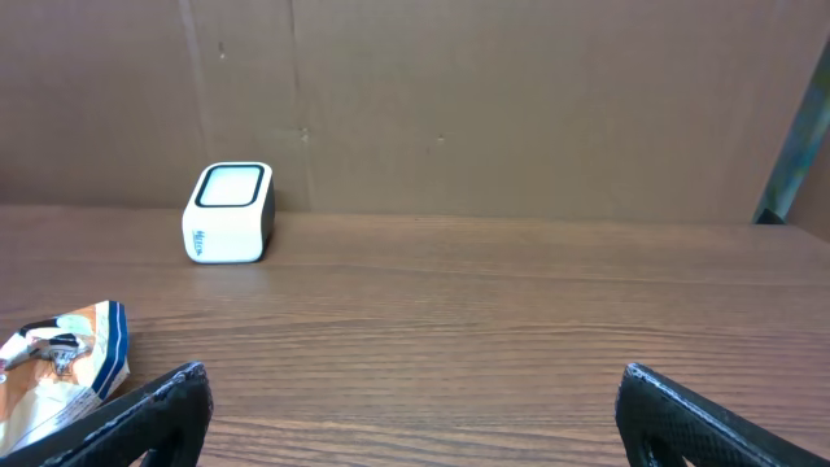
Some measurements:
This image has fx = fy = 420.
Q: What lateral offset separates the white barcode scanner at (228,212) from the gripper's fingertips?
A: Something like 21.4 centimetres left.
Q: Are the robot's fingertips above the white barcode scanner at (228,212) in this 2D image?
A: No.
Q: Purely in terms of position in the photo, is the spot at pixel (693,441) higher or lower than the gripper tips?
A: In the photo, the spot at pixel (693,441) appears lower than the gripper tips.
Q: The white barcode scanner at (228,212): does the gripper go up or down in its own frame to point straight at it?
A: It's down in the gripper's frame.
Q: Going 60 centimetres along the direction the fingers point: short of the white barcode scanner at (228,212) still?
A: No.
